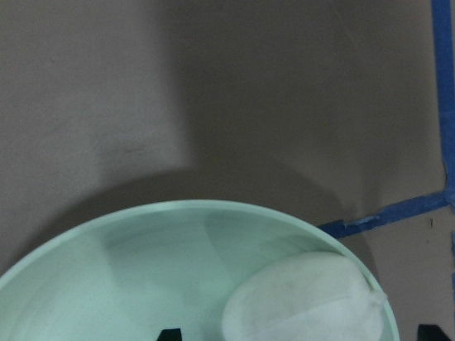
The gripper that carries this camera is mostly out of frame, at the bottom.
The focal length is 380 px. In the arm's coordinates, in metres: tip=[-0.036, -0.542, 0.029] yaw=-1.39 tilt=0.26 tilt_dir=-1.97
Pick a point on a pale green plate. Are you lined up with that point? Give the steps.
Pale green plate: pixel (87, 302)
Spot straight below the gripper: (296, 337)
Error right in the picture ≈ -0.087 m
Error up in the picture ≈ 0.013 m
Picture right, in the arm's axes = (cos(yaw), sin(yaw)) = (cos(-1.39), sin(-1.39)) = (0.180, -0.984)
Picture up, in the arm's axes = (-sin(yaw), cos(yaw)) = (0.984, 0.180)
Move = error right × picture right + error up × picture up = -0.087 × (0.180, -0.984) + 0.013 × (0.984, 0.180) = (-0.003, 0.088) m
New position = tip + move = (-0.036, -0.542) + (-0.003, 0.088) = (-0.039, -0.454) m
Distance to move = √((-0.003)² + 0.088²) = 0.088 m
Lined up (within 0.02 m)? 0.088 ≥ 0.02, so no
